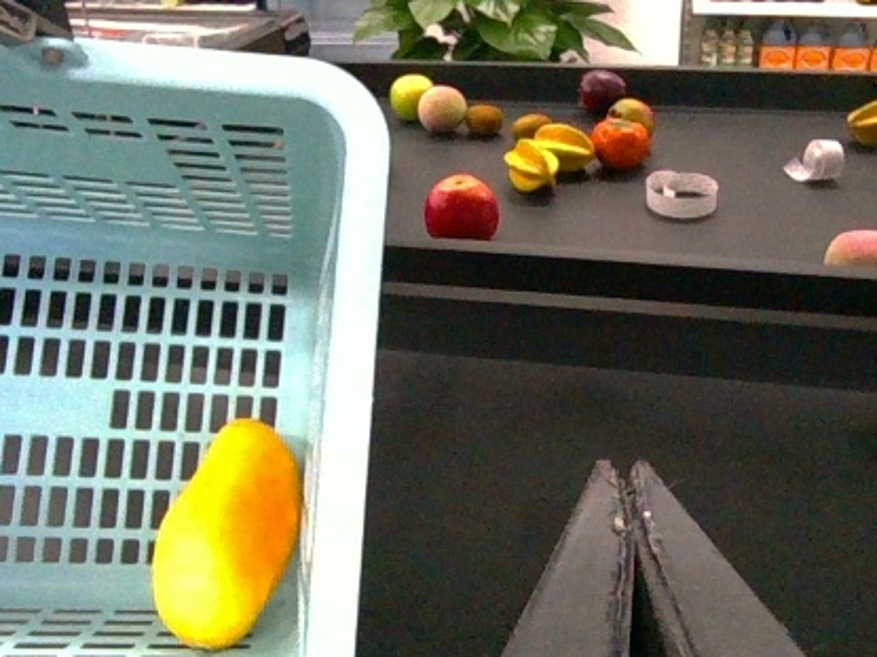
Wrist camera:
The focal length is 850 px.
Does the end effector need a leftward or rightward shift to align with the mango?
=> left
Please estimate how far the mango lies ahead of the gripper tips along its pointing axis. Use m. Digits only.
=> 0.210
To aim at the mango, must I shift up or down in what my camera sees?
=> down
